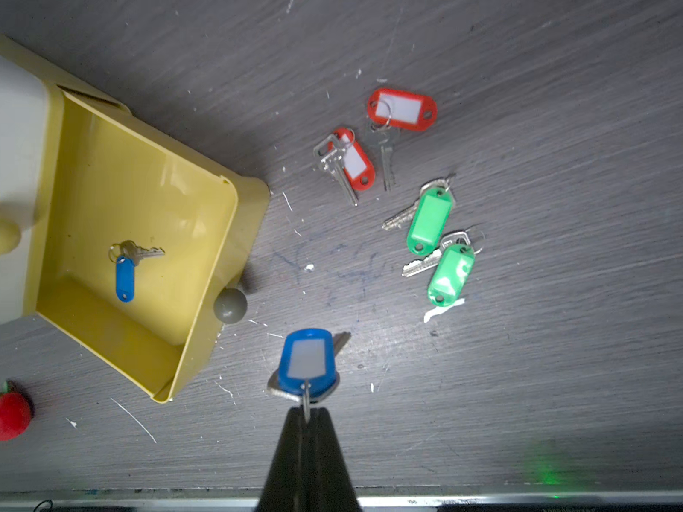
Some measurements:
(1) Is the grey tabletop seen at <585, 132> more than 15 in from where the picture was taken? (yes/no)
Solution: No.
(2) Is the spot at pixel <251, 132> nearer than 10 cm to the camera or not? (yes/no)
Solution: No.
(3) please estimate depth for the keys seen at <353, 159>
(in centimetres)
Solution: ~22 cm.
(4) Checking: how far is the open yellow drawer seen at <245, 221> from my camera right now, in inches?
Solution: ~8 in.
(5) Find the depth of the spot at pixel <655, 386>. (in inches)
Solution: ~9 in.
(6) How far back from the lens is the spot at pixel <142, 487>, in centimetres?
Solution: ~36 cm.
